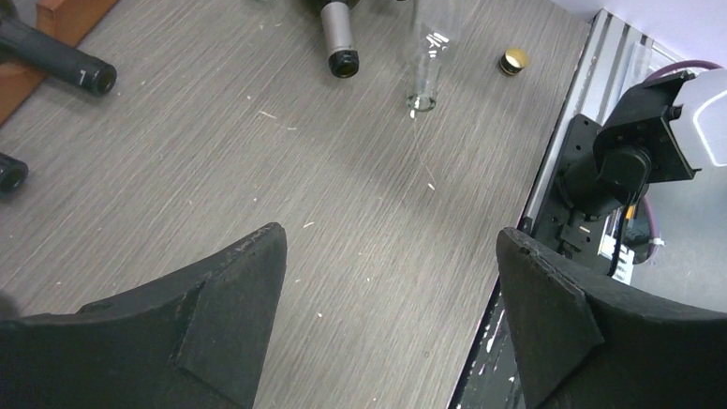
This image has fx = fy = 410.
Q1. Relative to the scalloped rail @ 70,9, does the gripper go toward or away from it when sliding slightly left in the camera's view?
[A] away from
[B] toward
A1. [B] toward

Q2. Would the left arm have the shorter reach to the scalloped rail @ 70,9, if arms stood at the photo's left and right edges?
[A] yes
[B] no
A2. [A] yes

